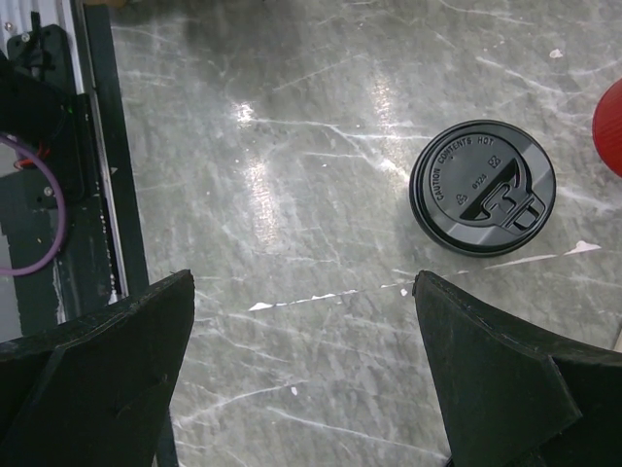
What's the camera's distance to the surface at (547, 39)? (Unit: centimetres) 34.8 centimetres
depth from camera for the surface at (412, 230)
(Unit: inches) 14.2 inches
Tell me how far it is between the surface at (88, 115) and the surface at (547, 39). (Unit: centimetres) 47.2 centimetres
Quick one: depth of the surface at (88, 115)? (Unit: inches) 16.5 inches
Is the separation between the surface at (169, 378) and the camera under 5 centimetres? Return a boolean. false
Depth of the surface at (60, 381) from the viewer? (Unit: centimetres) 7.2 centimetres
